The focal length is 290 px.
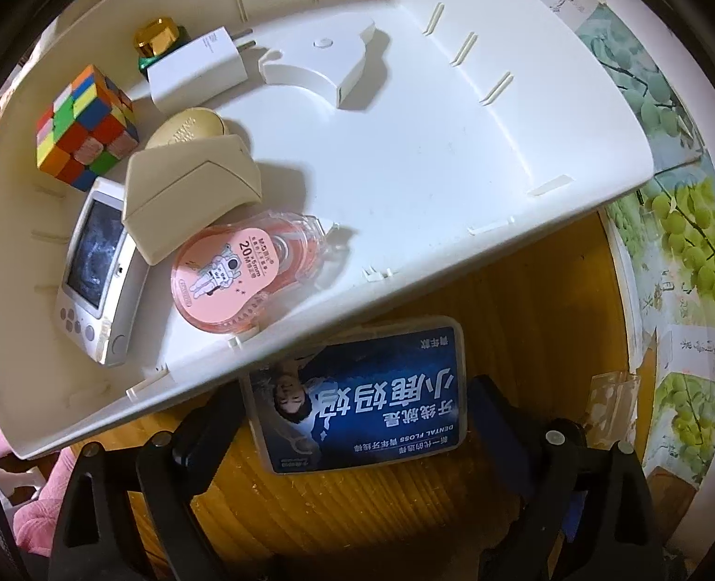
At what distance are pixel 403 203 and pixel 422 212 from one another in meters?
0.011

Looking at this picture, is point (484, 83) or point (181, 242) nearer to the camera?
point (181, 242)

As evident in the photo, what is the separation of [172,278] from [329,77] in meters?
0.124

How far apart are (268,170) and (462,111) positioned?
0.390 feet

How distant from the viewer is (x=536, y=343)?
5.60 inches

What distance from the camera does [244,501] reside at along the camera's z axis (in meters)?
0.124

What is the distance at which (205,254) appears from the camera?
0.360 feet

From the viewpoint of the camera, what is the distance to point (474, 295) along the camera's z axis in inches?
5.46

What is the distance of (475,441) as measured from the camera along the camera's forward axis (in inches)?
5.38

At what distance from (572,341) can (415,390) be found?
127 millimetres

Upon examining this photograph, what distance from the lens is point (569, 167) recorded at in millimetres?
109

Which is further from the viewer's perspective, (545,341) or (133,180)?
(545,341)

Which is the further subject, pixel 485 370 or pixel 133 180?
pixel 485 370

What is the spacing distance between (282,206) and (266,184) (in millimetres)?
15

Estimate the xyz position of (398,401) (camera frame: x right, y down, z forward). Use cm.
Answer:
(1.5, 4.1, 10.0)

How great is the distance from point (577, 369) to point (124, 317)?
0.269m

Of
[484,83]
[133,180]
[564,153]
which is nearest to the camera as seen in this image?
[133,180]

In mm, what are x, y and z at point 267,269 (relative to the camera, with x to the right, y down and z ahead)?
(-36, -9, 112)

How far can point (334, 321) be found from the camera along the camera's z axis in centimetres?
4.7

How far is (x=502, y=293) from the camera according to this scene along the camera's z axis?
0.141m

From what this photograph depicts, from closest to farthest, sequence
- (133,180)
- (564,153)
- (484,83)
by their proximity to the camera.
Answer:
(133,180) < (564,153) < (484,83)

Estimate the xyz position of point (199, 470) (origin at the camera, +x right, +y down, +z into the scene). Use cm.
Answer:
(-4.7, 5.4, 6.4)

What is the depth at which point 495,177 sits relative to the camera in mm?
141
